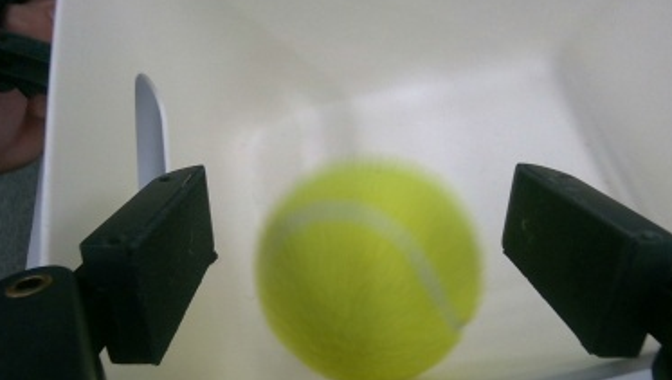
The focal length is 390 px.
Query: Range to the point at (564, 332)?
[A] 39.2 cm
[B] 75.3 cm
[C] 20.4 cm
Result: C
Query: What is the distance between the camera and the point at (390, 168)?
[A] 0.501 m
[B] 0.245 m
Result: B
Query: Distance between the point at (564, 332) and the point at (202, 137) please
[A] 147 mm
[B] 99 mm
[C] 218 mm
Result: C
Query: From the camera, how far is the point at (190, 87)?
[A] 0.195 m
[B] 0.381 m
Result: A
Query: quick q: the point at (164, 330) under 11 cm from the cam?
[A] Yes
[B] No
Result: A
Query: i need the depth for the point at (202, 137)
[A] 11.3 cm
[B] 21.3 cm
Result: B
